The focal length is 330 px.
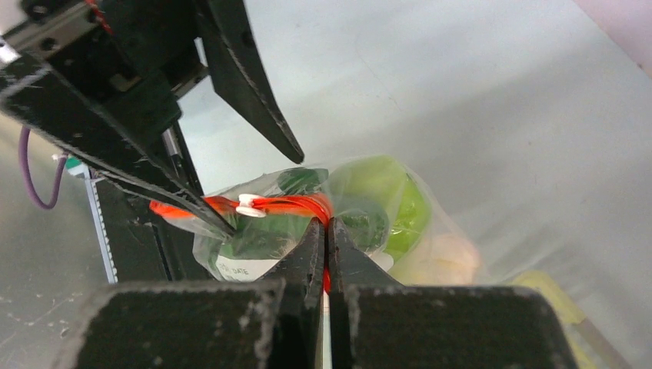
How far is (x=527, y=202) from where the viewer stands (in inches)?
17.58

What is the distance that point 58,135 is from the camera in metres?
0.13

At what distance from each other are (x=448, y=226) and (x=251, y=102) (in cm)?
33.1

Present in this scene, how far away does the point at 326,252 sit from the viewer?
11.0 centimetres

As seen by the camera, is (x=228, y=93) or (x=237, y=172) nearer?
(x=228, y=93)

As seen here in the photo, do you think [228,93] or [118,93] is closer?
[118,93]

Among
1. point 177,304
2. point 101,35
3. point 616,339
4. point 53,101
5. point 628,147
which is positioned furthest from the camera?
point 628,147

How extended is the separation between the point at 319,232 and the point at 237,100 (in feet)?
0.40

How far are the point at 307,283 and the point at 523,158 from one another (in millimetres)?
489

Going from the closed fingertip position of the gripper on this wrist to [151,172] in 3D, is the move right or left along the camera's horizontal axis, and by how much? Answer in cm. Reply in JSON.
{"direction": "left", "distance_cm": 8.4}

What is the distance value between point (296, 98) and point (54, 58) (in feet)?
1.27

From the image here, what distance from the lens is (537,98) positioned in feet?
1.66

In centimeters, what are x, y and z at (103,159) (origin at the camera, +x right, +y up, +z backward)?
(-9.8, 1.2, -14.3)

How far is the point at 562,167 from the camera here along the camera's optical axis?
464 mm

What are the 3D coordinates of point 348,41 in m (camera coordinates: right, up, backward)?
(0.033, 0.238, -0.545)

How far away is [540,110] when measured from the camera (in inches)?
19.58

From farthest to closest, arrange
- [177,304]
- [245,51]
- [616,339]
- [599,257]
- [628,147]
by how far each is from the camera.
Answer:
[628,147]
[599,257]
[616,339]
[245,51]
[177,304]

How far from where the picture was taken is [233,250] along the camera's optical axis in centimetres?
19.8

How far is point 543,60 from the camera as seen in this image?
1.739 feet

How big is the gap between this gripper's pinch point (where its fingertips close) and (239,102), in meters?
0.10

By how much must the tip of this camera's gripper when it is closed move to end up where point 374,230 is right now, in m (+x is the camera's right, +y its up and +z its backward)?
(0.025, -0.007, -0.029)

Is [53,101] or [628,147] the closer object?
[53,101]

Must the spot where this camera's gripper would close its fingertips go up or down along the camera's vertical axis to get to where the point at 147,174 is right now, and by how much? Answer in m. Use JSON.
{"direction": "up", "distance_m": 0.023}

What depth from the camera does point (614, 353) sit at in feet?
1.01

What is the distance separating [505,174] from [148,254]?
491 mm

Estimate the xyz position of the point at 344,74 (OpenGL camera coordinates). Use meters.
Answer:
(0.024, 0.175, -0.522)

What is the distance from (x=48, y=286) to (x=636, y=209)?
770 mm
